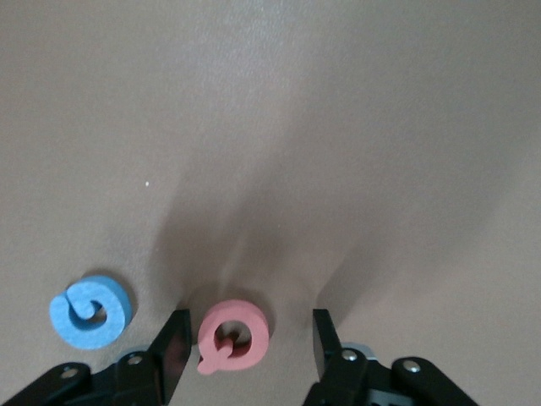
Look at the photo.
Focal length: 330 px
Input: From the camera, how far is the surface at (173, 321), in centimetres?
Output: 14.2 cm
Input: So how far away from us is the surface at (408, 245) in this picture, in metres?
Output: 0.156 m
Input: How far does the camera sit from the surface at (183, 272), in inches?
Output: 6.0 in
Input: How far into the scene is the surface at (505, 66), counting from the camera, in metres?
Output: 0.145 m
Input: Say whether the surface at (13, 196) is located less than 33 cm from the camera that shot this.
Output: yes
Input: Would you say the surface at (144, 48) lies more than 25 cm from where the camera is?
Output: no
